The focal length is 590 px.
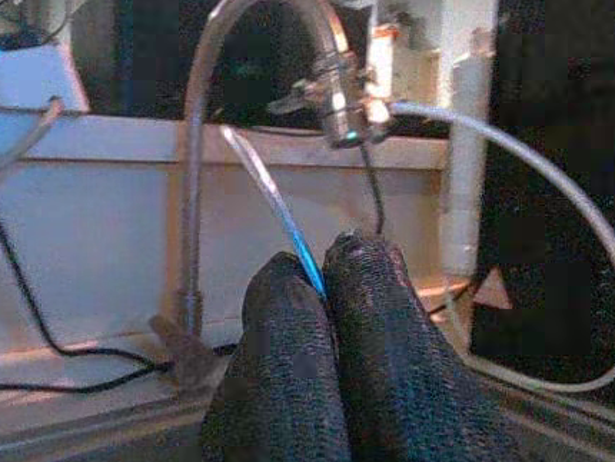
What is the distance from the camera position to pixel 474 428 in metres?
0.060

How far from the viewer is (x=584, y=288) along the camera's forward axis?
0.515 m

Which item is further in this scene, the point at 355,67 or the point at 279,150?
the point at 279,150

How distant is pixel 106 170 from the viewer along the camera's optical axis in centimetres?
46.8

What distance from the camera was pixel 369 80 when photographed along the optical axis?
0.347m

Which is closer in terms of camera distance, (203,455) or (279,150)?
(203,455)

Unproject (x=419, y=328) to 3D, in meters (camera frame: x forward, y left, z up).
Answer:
(0.072, -0.014, -0.012)

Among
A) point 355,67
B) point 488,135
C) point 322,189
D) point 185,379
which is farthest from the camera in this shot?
point 322,189

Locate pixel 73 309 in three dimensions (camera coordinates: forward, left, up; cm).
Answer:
(46.7, 19.4, -6.6)

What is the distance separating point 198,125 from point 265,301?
0.394 meters

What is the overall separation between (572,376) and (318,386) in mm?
536

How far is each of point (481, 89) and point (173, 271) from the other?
0.331 meters

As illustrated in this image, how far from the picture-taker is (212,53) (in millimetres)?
418

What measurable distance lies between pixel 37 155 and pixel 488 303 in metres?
0.442

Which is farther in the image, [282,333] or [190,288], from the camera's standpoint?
[190,288]

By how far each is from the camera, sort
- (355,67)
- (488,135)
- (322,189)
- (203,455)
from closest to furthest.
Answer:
(203,455) → (355,67) → (488,135) → (322,189)

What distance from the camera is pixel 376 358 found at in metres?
0.069

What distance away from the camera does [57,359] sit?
0.457 metres

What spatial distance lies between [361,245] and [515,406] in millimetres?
484

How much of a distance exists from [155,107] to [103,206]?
13.0 centimetres

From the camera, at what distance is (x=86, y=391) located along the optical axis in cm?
46.0

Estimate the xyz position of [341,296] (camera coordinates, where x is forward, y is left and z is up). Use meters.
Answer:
(0.084, -0.005, -0.010)

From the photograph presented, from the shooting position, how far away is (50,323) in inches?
17.96
